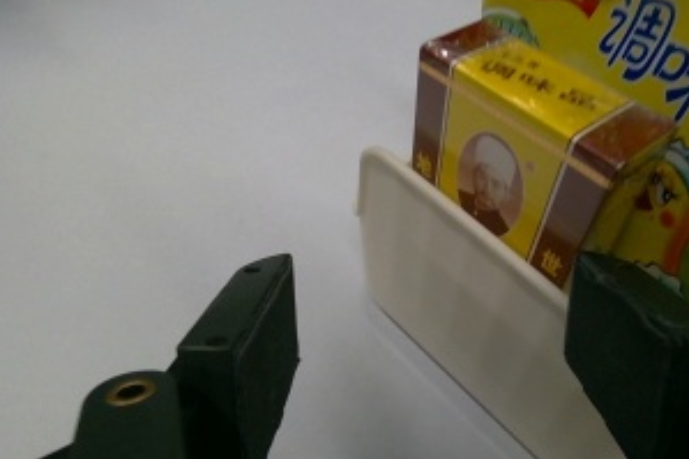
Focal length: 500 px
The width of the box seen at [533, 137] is 5.7cm.
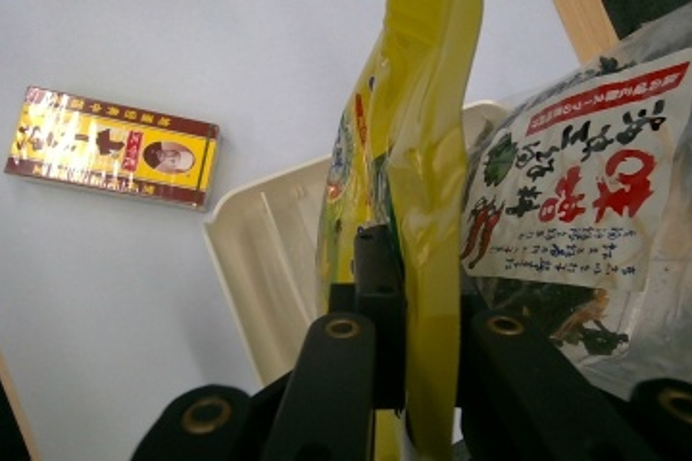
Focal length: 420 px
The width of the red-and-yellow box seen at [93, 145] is 5.8cm.
